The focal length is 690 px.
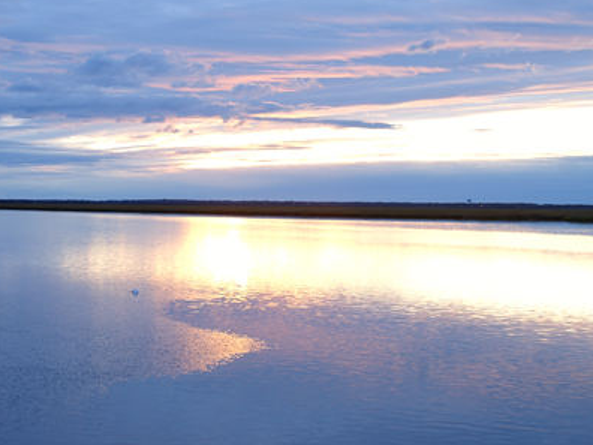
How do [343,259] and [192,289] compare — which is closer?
[192,289]

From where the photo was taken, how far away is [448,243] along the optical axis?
5735 cm

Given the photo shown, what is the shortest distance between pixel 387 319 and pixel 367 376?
709 centimetres

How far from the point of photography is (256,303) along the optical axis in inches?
953

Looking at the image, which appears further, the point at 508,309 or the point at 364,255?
the point at 364,255

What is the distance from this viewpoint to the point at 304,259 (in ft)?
135

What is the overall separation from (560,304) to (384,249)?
25.6 metres

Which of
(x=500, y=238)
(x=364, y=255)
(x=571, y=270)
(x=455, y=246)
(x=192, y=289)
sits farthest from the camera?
(x=500, y=238)

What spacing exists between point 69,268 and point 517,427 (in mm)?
27453

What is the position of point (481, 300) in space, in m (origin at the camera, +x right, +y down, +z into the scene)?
(6.72, 2.84, 25.49)

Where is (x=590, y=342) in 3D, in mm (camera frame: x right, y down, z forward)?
(7545, 3082, 18073)

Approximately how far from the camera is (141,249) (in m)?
48.2

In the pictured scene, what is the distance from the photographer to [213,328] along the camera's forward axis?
63.8ft

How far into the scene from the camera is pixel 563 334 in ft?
62.4

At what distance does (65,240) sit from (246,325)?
3988 cm

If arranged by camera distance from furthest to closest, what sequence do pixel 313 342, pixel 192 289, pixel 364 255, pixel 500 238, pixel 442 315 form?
1. pixel 500 238
2. pixel 364 255
3. pixel 192 289
4. pixel 442 315
5. pixel 313 342

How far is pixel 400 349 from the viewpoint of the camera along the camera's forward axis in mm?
16950

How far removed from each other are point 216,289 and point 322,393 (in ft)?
50.4

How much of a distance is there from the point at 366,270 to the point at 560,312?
13.6 metres

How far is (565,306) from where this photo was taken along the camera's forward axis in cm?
2424

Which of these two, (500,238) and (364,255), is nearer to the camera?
(364,255)

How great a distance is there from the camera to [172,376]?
45.8 feet

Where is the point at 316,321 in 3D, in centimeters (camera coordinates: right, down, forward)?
(59, 295, 2071)
